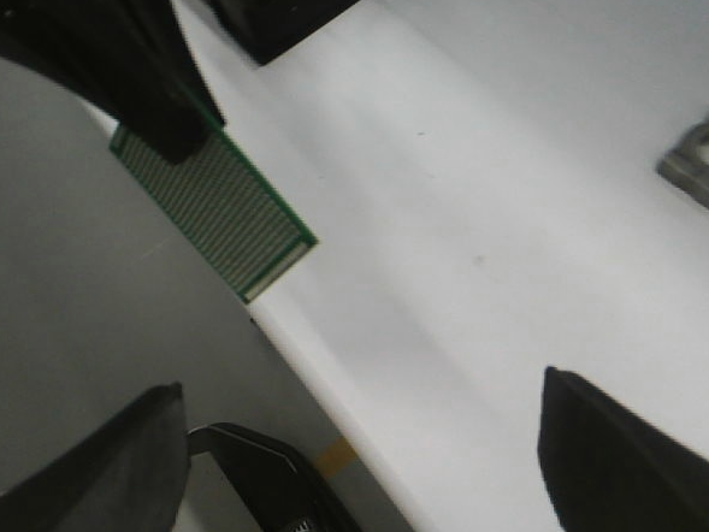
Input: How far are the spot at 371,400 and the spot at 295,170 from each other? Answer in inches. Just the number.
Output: 5.8
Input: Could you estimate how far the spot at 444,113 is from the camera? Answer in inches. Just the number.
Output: 14.3
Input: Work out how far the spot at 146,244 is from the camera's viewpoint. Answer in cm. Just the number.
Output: 127.3
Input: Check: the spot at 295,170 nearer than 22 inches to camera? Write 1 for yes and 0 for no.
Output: 1
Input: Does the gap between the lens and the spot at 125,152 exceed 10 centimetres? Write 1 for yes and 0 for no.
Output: 1
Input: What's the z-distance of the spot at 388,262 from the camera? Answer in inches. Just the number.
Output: 12.8
